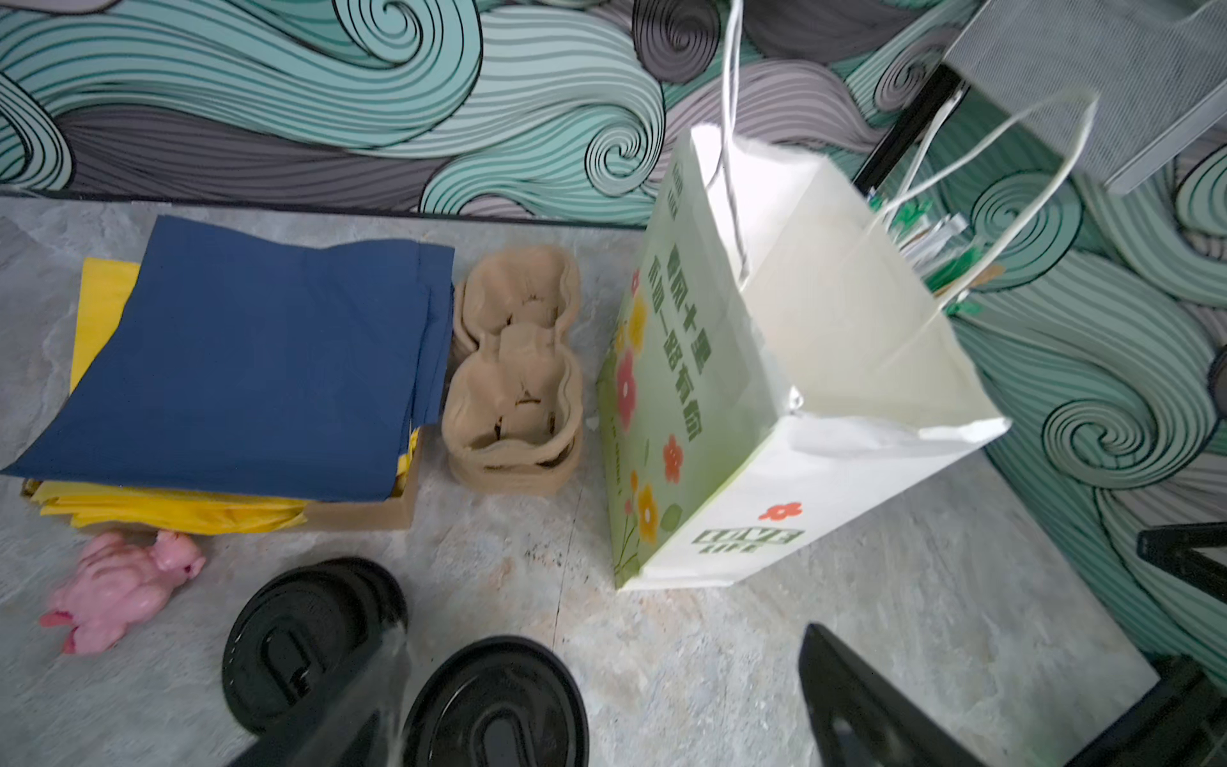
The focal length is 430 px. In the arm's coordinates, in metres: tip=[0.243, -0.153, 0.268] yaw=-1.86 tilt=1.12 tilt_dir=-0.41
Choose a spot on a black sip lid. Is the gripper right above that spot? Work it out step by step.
Black sip lid: pixel (494, 704)
Going straight down, the gripper lands at: (524, 697)
Offset right in the picture ≈ -0.015 m
Offset up in the picture ≈ -0.003 m
Picture right, in the arm's axes = (cos(yaw), sin(yaw)) = (cos(-1.86), sin(-1.86)) = (-0.285, -0.958)
Picture up, in the arm's axes = (-sin(yaw), cos(yaw)) = (0.958, -0.285)
Move = offset right × picture right + offset up × picture up = -0.015 × (-0.285, -0.958) + (-0.003) × (0.958, -0.285) = (0.001, 0.015) m
New position = tip + move = (0.243, -0.153) + (0.001, 0.015) = (0.244, -0.138) m
Length of the move = √(0.001² + 0.015²) = 0.015 m
Lined up (within 0.02 m)? 0.015 < 0.02, so yes
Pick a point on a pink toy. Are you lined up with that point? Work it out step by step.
Pink toy: pixel (120, 588)
Going straight down, the gripper lands at: (524, 697)
Offset right in the picture ≈ -0.231 m
Offset up in the picture ≈ 0.051 m
Picture right, in the arm's axes = (cos(yaw), sin(yaw)) = (cos(-1.86), sin(-1.86)) = (-0.285, -0.958)
Picture up, in the arm's axes = (-sin(yaw), cos(yaw)) = (0.958, -0.285)
Move = offset right × picture right + offset up × picture up = -0.231 × (-0.285, -0.958) + 0.051 × (0.958, -0.285) = (0.115, 0.207) m
New position = tip + move = (0.243, -0.153) + (0.115, 0.207) = (0.358, 0.054) m
Length of the move = √(0.115² + 0.207²) = 0.237 m
Lined up (within 0.02 m)? 0.237 ≥ 0.02, so no
